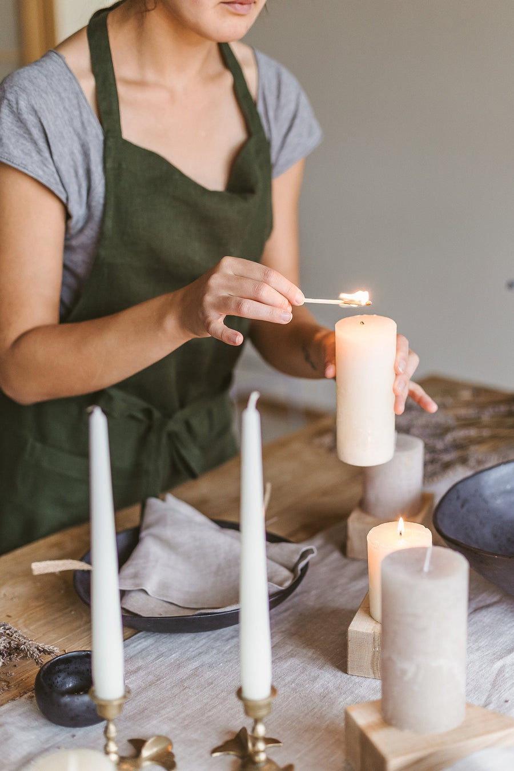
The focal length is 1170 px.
depth from camera for the gray pillar candle at (424, 638)
Answer in cm. Answer: 94 cm.
camera to the linen napkin distance pls
Answer in cm. Answer: 125 cm.
Which one is farther, camera-wise: the short sleeve at (284, 115) or the black ceramic plate at (177, 621)? Answer: The short sleeve.
Is the spot at pixel (216, 7) at a shallower depth than the spot at pixel (286, 331)? Return a boolean. Answer: True
